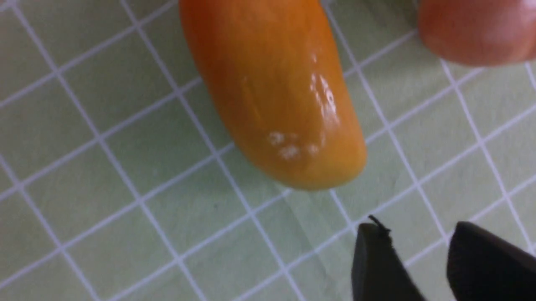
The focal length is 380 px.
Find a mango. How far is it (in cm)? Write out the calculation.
Pixel: (272, 91)
Opposite edges: (215, 105), (340, 69)
Size in pixels = sqrt((340 - 215)^2 + (105 - 69)^2) = 130 px
Physical size: about 6.0 cm
Depth = focal length * physical size / size in pixels = 380 * 6.0 / 130 = 17.5 cm
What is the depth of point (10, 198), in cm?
20.1
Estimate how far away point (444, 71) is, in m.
0.238
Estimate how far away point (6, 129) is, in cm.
19.7
